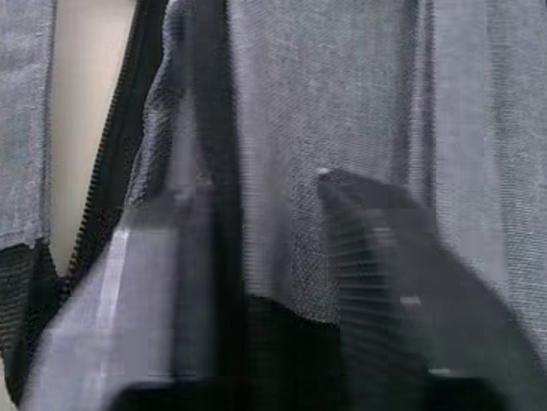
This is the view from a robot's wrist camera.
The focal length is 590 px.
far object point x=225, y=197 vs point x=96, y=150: Point x=96, y=150.
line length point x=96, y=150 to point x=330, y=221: 66 mm.
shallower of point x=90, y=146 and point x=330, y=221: Point x=330, y=221.
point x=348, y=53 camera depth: 117 mm.
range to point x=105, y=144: 129 mm.
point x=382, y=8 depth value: 125 mm.
